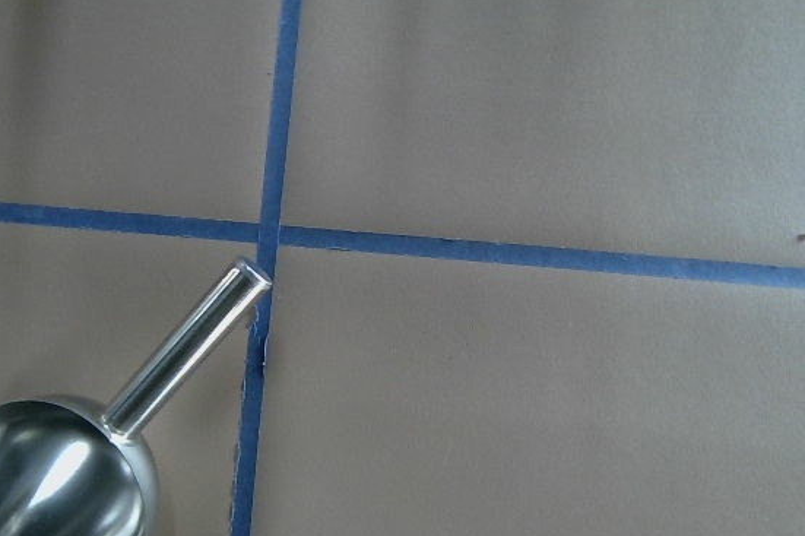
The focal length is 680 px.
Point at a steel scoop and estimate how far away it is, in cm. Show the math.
Position in the image: (34, 525)
Edges: (3, 404), (157, 485)
Size in the image = √((157 - 3)² + (485 - 404)²) = 174 px
Actual size ≈ 7.7 cm
Distance = focal length · actual size / size in the image = 680 · 7.7 / 174 = 30.1 cm
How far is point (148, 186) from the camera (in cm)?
34.1
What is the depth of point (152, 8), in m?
0.341
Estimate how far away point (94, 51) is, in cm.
34.3
